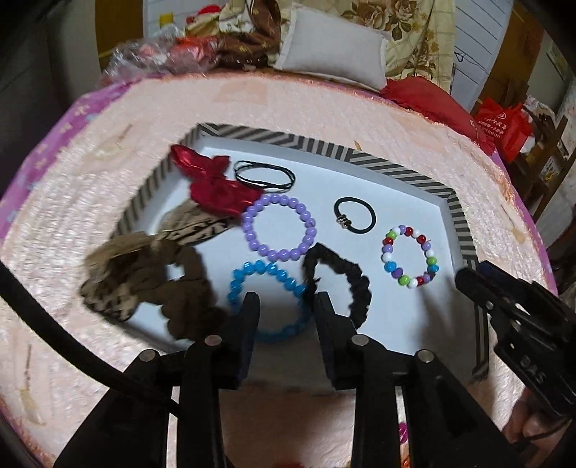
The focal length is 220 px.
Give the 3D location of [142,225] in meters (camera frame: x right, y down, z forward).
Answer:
(-0.132, -0.015, 0.169)

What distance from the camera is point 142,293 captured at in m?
0.129

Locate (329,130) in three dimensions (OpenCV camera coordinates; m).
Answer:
(0.064, -0.176, 0.314)

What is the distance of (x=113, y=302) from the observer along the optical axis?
0.408ft

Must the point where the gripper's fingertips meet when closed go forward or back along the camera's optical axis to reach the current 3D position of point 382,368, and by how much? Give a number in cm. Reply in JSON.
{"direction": "back", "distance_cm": 7.0}

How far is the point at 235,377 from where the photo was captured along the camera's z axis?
0.210ft

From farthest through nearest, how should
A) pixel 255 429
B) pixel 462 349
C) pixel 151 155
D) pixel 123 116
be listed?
1. pixel 123 116
2. pixel 151 155
3. pixel 462 349
4. pixel 255 429

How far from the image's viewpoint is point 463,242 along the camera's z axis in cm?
19.2

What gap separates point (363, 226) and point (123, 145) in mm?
358

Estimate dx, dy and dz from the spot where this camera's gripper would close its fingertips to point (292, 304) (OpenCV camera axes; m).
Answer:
(0.003, 0.012, 0.032)

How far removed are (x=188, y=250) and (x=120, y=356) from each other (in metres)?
0.108

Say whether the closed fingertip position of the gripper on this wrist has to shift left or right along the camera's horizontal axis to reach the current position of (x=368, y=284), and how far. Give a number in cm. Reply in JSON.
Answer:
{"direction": "right", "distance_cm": 6.5}

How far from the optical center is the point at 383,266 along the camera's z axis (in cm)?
19.1

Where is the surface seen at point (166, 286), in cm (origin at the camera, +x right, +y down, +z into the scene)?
(-8.3, 3.1, 13.3)

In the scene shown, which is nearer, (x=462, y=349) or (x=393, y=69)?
(x=462, y=349)

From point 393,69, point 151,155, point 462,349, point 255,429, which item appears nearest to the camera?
point 255,429

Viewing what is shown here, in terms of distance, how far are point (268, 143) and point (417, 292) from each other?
0.727 ft

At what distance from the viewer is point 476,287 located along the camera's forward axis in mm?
110

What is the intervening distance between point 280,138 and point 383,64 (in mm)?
779

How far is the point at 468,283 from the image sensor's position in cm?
11.8

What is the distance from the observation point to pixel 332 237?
0.653 feet

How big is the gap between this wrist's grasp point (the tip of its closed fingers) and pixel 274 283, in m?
0.040

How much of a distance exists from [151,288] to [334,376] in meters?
0.129

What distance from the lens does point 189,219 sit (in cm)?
16.0

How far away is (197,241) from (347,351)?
5.94 inches

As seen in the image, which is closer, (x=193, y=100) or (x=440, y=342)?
(x=440, y=342)
